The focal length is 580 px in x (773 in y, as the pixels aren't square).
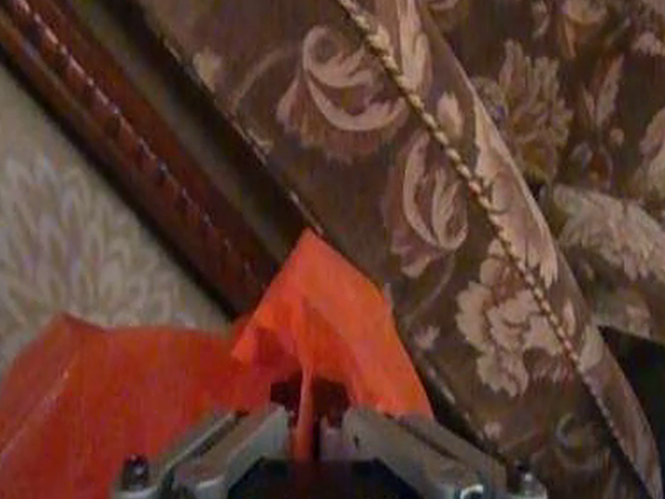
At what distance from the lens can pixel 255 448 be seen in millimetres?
155

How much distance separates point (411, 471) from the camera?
143 millimetres

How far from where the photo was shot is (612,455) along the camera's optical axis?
3.207ft

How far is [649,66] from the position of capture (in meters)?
1.447

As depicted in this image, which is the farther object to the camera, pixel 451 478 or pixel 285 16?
pixel 285 16

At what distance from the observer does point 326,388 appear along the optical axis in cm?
19.1

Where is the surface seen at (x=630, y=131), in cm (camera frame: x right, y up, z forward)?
(74.0, 22.3, 149.6)

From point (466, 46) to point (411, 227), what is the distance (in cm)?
65.6

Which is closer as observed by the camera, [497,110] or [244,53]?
[244,53]

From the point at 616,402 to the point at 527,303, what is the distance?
0.895 feet

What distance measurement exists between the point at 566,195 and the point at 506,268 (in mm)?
684

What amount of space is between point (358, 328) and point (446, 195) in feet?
1.719

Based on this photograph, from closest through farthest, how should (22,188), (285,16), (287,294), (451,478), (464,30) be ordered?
(451,478), (287,294), (285,16), (22,188), (464,30)

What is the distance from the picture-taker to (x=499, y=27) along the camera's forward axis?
4.167 feet

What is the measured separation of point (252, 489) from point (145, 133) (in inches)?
24.79

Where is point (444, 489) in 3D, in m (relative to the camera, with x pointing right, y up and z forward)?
(0.024, -0.039, 0.132)

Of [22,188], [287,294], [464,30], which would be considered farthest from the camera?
[464,30]

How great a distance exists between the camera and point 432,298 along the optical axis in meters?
0.760

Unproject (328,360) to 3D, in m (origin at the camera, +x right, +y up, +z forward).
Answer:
(-0.002, -0.027, 0.194)

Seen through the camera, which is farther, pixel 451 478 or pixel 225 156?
pixel 225 156

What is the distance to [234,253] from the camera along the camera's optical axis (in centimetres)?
81.0

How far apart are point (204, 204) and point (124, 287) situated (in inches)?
5.69

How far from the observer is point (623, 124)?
1.480m
